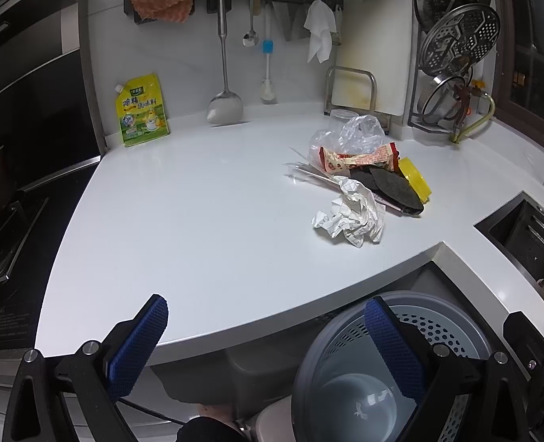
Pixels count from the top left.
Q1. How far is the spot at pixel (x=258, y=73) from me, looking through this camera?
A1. 60.0 centimeters

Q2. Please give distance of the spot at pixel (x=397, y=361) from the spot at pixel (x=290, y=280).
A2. 14.9 centimeters

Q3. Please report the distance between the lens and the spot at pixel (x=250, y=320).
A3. 18.6 centimeters

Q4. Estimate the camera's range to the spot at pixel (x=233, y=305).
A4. 19.8 centimeters

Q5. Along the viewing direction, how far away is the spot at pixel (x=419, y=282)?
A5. 33.5 centimeters

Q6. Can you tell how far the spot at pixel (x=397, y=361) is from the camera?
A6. 7.4 centimeters

